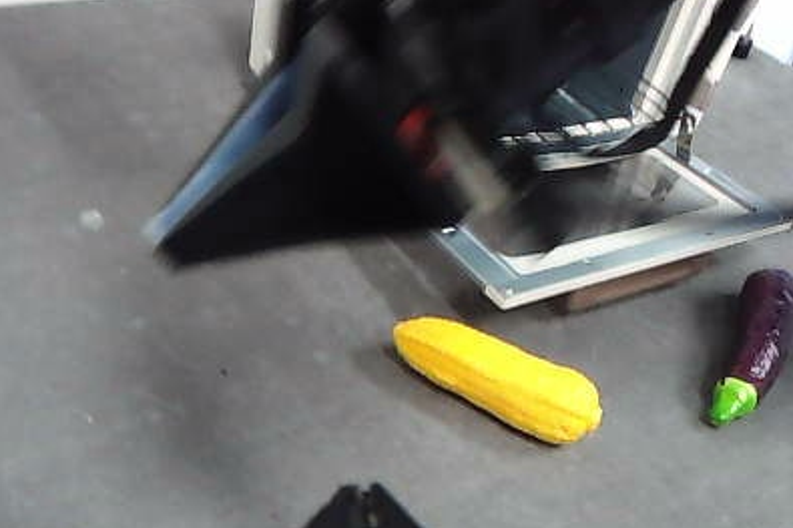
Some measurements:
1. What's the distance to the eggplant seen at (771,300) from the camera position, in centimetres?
Roughly 64.6 cm.
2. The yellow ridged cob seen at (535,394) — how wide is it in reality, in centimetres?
Roughly 4.2 cm.
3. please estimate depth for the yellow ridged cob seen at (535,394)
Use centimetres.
Roughly 53.2 cm.
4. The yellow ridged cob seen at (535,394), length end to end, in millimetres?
Roughly 133 mm.
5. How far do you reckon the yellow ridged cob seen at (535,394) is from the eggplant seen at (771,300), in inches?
Roughly 9.0 in.
